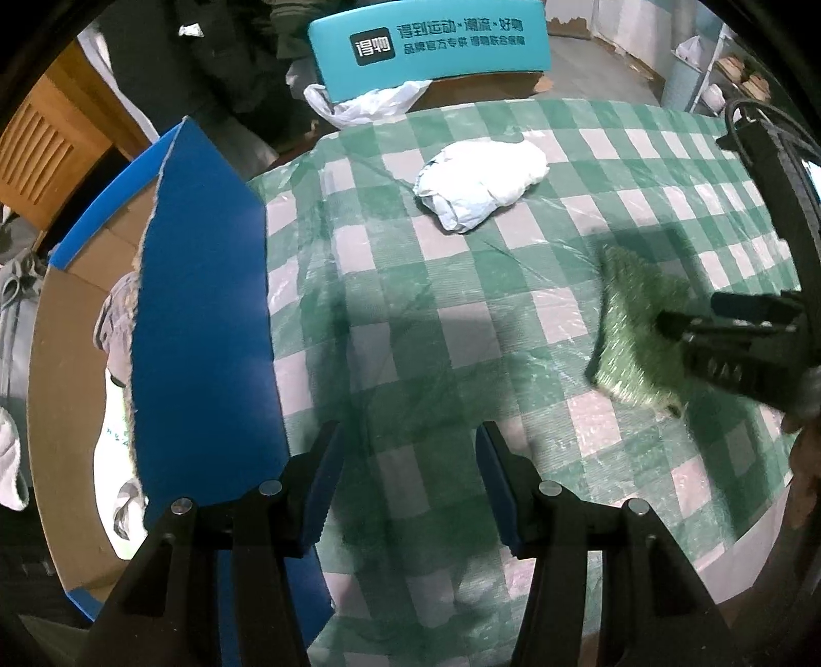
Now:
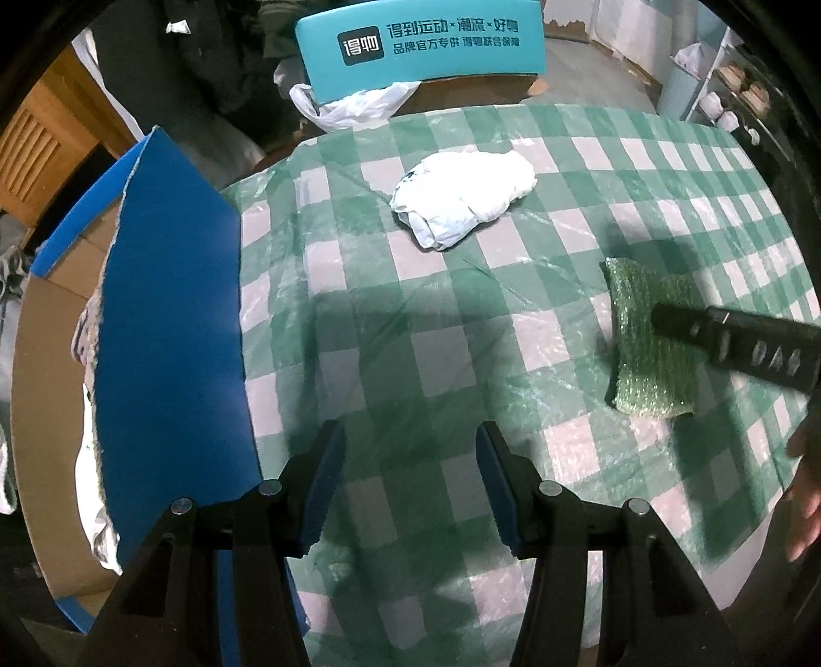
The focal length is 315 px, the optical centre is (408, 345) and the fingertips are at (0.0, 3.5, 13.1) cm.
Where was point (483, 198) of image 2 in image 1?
[501, 183]
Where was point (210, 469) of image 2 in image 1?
[240, 443]
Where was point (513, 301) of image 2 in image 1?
[532, 280]
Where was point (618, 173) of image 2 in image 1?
[624, 161]
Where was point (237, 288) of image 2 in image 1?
[265, 273]
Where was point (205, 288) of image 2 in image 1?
[235, 270]
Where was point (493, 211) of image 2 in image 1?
[510, 195]
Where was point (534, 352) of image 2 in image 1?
[554, 326]
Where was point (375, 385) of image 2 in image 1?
[406, 357]
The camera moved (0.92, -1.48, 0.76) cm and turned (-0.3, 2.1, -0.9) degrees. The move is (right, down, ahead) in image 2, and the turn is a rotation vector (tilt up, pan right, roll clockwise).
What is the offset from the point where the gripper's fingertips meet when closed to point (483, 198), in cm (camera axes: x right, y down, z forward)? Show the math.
Same point in image 1: (501, 183)
Lens distortion: too large to triangulate
Estimated depth ≈ 15.9 cm
Right of the camera ≈ 4.2 cm
Down from the camera ≈ -8.2 cm
From the fingertips = (right, down, depth) − fingertips = (4.2, -8.2, 15.9) − (0.0, 3.5, 13.1) = (4.2, -11.7, 2.8) cm
Between the fingers? no
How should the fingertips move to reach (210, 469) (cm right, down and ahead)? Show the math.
Same point in image 1: (240, 443)
Lens distortion: too large to triangulate
Estimated depth ≈ 11.9 cm
Right of the camera ≈ -9.4 cm
Down from the camera ≈ 5.8 cm
From the fingertips = (right, down, depth) − fingertips = (-9.4, 5.8, 11.9) − (0.0, 3.5, 13.1) = (-9.4, 2.3, -1.2) cm
Between the fingers? no
